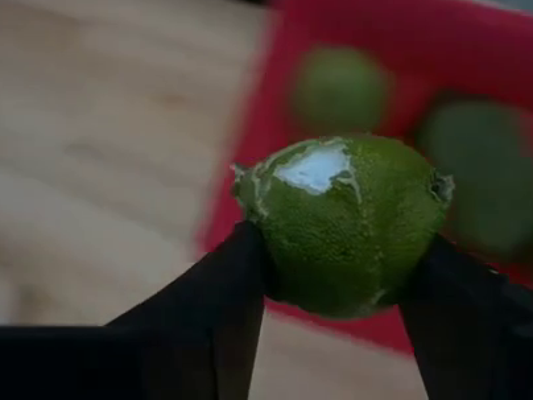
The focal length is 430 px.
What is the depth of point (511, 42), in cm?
16.5
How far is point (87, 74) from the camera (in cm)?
23.6
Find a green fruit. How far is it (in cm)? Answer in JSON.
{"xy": [344, 197], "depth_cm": 8.3}
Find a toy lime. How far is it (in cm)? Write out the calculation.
Pixel: (338, 97)
Edge pixels: (293, 91), (387, 91)
Apparent span = 387 − 293 = 94 px
True span ≈ 3.7 cm
Depth = focal length × true span / apparent span = 430 × 3.7 / 94 = 16.9 cm
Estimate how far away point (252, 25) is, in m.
0.233
